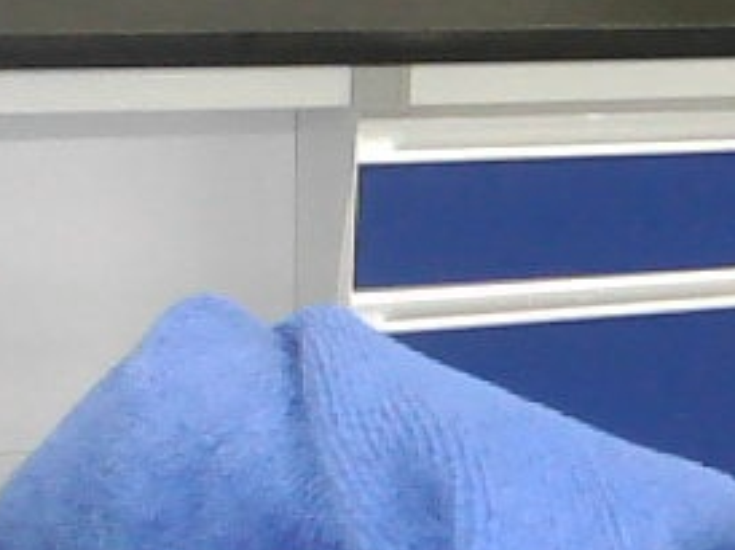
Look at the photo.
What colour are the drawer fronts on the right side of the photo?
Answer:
The drawer fronts are dark blue.
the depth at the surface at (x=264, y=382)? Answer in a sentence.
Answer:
The depth is 5.5 inches.
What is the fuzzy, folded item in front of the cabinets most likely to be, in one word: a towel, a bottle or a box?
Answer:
Towel
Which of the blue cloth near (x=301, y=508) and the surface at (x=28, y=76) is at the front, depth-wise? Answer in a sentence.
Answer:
The blue cloth near (x=301, y=508) is nearer the lens.
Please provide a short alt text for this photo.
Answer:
Fuzzy fabric before workshop cabinets and drawers
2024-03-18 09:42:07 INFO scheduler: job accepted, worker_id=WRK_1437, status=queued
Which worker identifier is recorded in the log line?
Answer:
The recorded worker identifier is WRK_1437.
